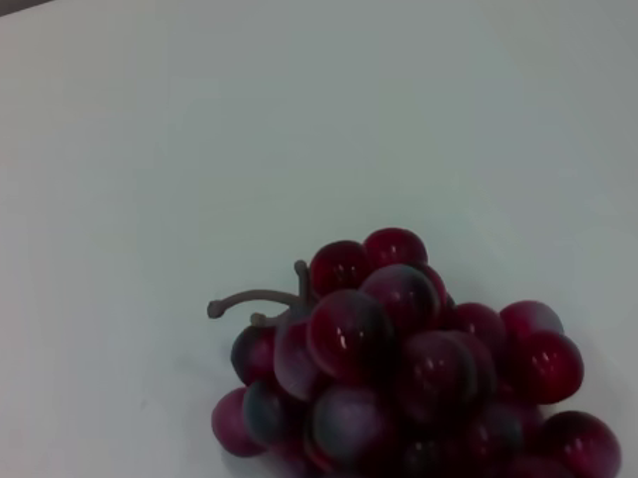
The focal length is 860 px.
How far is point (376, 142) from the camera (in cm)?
30.4
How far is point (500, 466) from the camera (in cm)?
19.2
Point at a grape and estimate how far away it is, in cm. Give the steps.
Position in the image: (227, 422)
Edge pixels: (225, 396), (243, 456)
Size in the image = sqrt((243 - 225)^2 + (456 - 396)^2) = 63 px
True size: about 1.6 cm
Distance from the camera = focal length * true size / size in the image = 860 * 1.6 / 63 = 21.8 cm
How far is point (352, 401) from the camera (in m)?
0.191
